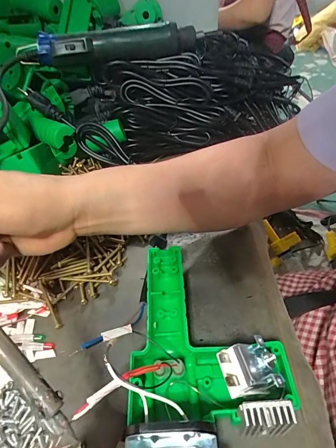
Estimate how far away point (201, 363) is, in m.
0.224
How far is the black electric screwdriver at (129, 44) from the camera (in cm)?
40.9
